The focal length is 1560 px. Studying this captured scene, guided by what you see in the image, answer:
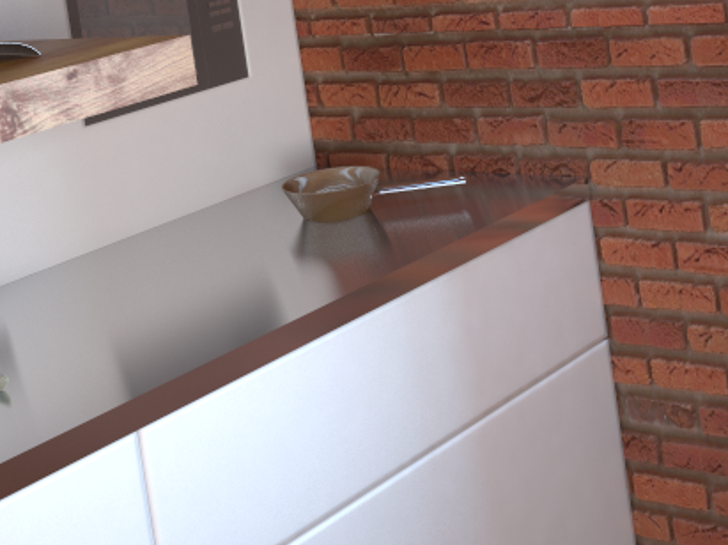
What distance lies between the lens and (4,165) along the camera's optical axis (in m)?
2.89

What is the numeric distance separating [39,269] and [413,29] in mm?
899

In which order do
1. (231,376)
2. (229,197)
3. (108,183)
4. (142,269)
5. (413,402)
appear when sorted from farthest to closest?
1. (229,197)
2. (108,183)
3. (142,269)
4. (413,402)
5. (231,376)

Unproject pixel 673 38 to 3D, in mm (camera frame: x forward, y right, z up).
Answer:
(2846, 571, 425)

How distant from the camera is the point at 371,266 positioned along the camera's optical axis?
8.82 ft

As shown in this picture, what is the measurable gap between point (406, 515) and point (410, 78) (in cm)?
98

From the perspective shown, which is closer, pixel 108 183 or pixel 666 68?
pixel 666 68

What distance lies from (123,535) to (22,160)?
926 mm

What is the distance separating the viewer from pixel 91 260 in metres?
3.00

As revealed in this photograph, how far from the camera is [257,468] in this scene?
244 cm

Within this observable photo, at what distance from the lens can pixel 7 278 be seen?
2928mm

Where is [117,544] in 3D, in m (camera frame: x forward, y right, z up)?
(2.24, -0.33, -0.36)

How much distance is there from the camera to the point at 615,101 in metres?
2.97

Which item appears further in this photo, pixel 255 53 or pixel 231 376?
pixel 255 53

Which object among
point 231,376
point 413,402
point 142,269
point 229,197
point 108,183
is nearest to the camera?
point 231,376

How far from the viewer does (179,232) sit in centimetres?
311

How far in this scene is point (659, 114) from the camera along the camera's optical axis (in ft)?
9.61

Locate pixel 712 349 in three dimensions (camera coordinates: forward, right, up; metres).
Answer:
(3.01, 0.65, -0.14)

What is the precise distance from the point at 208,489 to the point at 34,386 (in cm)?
29

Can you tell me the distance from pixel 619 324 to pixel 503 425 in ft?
1.22

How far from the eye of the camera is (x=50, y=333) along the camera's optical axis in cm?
259

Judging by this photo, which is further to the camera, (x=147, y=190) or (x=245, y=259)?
(x=147, y=190)

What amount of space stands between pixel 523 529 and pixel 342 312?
66 cm
